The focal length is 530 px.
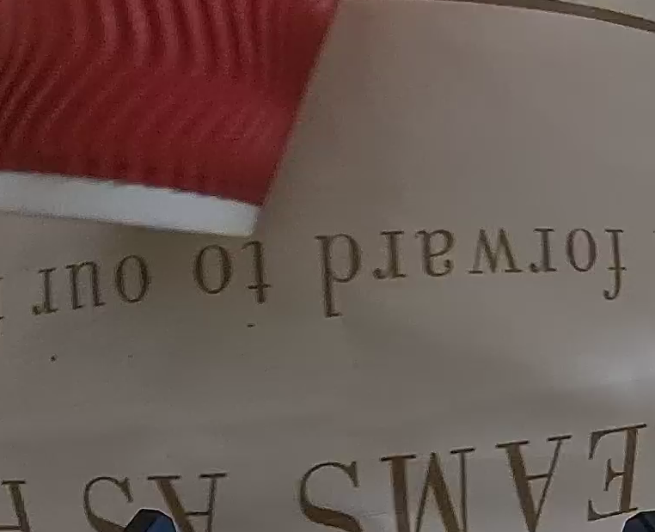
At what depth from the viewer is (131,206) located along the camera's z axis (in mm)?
72

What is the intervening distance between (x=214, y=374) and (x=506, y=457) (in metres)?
0.076

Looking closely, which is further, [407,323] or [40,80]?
[407,323]

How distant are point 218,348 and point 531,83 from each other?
0.349 feet

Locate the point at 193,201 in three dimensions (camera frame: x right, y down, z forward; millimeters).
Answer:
(-20, -10, 77)

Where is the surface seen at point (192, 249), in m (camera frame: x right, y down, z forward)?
(-0.033, -0.005, 0.126)

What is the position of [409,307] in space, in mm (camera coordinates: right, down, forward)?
(20, 10, 125)

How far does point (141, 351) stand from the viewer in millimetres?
123

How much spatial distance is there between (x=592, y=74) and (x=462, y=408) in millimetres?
102

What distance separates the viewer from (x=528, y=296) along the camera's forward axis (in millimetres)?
126

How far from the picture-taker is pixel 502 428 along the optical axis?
12.4 cm

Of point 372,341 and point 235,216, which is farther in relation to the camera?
point 372,341

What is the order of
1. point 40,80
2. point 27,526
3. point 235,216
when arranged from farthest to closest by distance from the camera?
point 27,526 → point 235,216 → point 40,80

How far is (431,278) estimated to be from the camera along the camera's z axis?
126mm

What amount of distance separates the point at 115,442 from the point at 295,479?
0.047 metres

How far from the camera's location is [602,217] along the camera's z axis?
0.422ft

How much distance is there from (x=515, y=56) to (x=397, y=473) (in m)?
0.115

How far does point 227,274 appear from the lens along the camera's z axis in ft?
0.411

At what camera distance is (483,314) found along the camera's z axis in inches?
4.95

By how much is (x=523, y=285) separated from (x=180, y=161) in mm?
90

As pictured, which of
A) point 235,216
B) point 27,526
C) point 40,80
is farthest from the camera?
point 27,526

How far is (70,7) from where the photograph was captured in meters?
0.064

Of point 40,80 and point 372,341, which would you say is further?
point 372,341
